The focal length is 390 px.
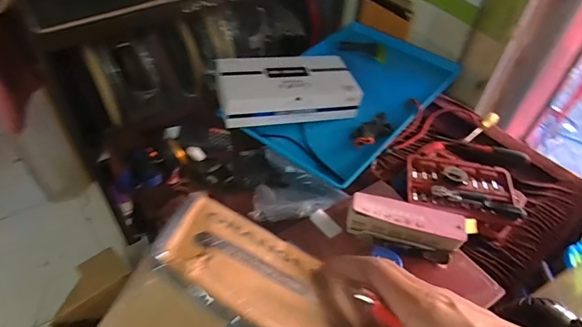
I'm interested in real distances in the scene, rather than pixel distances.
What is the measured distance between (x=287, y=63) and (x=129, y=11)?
1.678 feet

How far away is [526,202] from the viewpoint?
0.965m

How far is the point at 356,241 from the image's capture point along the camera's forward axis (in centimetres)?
82.0

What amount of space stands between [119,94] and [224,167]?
2.030 feet

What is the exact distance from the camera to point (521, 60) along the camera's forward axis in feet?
4.766

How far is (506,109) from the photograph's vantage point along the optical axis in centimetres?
161.3

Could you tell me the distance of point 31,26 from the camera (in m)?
1.062

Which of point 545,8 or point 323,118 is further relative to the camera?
point 545,8

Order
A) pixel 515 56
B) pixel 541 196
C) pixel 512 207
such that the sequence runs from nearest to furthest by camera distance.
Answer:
pixel 512 207, pixel 541 196, pixel 515 56

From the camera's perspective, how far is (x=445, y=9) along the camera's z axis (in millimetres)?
1426

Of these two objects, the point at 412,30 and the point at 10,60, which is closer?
the point at 10,60

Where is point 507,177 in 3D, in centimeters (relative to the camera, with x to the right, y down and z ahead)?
(55.2, 3.7, 99.3)

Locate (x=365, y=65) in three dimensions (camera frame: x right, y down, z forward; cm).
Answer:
(26.7, -35.4, 140.1)

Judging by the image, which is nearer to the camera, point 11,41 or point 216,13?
point 11,41

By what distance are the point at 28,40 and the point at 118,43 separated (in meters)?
0.238

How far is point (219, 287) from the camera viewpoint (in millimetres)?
216

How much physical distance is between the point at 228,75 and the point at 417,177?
0.595 meters

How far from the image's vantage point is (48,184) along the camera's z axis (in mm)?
1916

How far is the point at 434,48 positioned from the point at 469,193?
755mm

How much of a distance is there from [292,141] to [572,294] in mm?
1139

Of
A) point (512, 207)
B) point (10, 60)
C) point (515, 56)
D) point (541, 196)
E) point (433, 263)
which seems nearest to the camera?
point (433, 263)

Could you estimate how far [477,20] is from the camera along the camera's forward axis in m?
1.341

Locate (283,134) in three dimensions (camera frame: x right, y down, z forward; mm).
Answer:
(-20, -82, 1115)
